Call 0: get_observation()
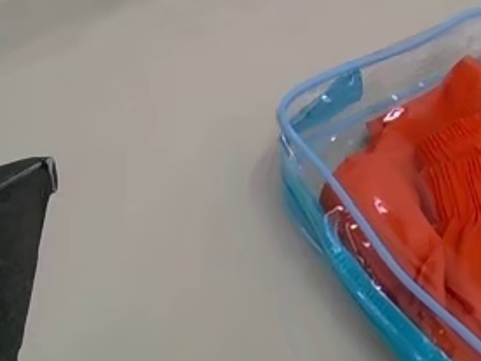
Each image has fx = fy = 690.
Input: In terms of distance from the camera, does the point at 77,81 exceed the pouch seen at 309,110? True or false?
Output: true
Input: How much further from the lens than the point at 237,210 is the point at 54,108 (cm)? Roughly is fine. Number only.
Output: 6
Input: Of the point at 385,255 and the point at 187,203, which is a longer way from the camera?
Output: point at 187,203
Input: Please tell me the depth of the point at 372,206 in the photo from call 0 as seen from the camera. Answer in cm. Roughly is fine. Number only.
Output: 29
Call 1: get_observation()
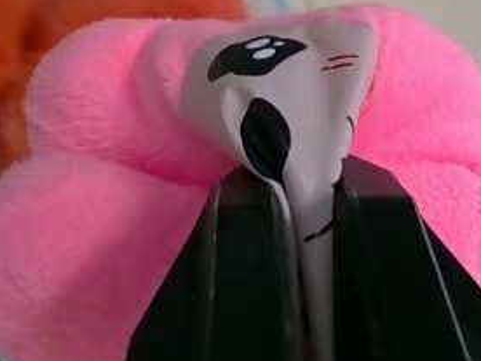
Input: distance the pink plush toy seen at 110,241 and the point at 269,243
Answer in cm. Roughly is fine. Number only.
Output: 4
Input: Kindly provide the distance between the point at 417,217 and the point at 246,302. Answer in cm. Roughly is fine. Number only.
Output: 2
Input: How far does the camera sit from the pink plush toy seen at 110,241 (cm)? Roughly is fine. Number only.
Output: 10
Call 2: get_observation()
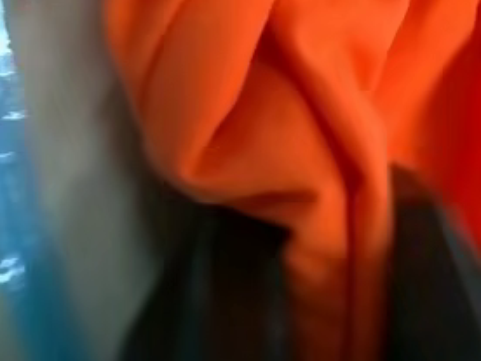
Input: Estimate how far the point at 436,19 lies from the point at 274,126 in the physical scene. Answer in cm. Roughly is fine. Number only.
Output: 5
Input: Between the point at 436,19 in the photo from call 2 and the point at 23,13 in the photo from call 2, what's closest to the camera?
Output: point at 23,13 in the photo from call 2
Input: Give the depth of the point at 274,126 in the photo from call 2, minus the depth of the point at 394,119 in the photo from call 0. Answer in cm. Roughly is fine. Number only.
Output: -27
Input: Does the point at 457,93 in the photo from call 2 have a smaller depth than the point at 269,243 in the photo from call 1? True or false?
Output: false
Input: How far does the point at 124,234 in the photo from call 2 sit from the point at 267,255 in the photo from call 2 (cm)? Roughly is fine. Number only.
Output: 2
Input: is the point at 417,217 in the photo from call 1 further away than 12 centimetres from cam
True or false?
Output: false
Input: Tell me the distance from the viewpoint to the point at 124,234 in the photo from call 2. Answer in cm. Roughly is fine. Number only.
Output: 8
